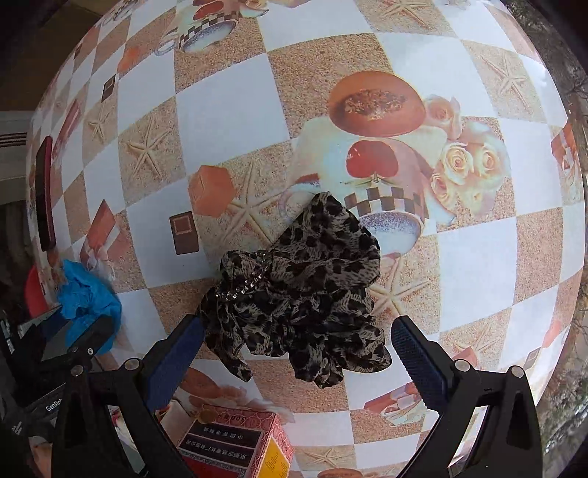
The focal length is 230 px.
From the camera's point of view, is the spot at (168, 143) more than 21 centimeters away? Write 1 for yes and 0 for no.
0
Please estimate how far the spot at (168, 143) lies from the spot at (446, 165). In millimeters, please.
166 millimeters
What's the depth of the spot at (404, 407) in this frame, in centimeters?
13.5 centimeters
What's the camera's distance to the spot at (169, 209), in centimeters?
12.7 centimeters
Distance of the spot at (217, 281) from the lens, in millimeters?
133 millimeters
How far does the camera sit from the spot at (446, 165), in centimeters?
9.5 centimeters
